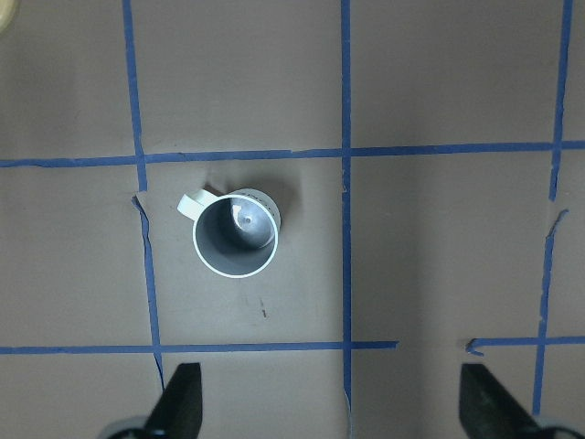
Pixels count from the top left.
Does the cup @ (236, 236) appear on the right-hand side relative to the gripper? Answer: no
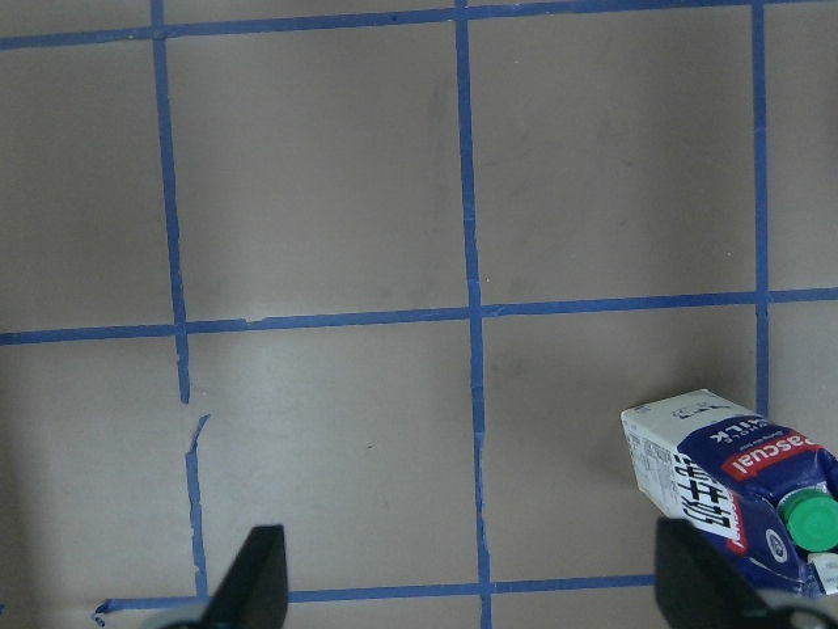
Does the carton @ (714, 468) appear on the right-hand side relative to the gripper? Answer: yes
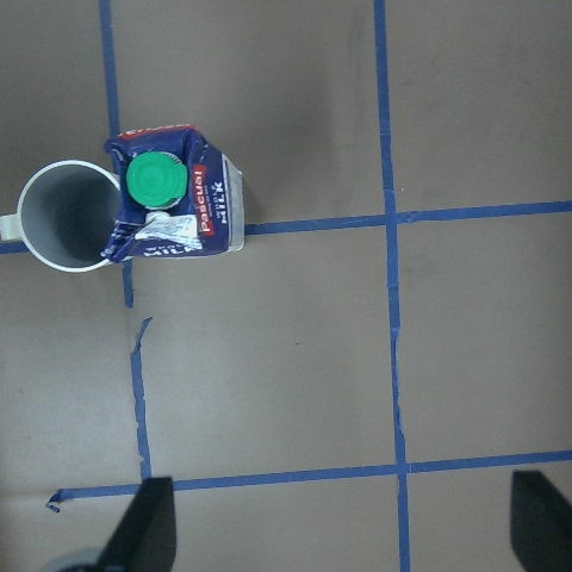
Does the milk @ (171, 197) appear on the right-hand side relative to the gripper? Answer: no
